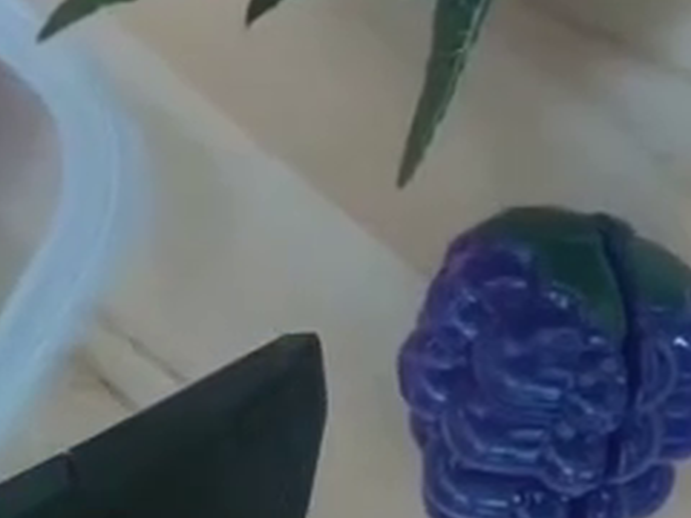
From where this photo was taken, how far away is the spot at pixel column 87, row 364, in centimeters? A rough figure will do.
19

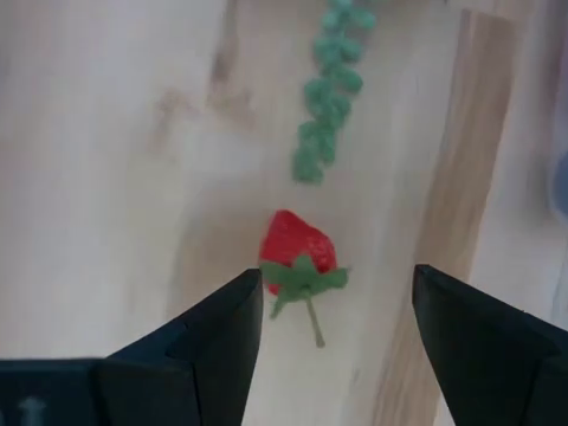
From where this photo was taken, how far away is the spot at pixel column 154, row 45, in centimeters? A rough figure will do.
16

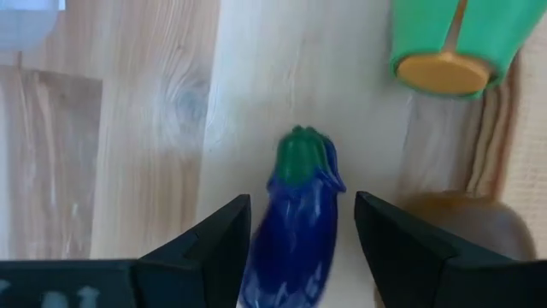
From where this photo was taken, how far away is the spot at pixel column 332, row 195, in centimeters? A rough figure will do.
10

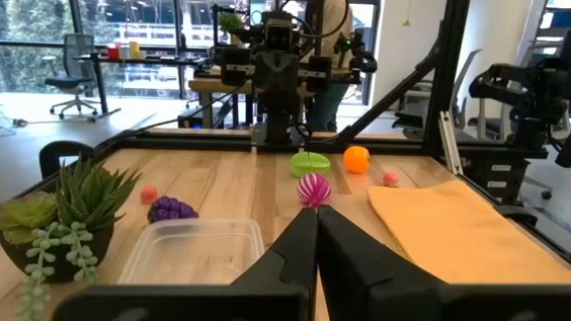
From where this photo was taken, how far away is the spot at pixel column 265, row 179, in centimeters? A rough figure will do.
61

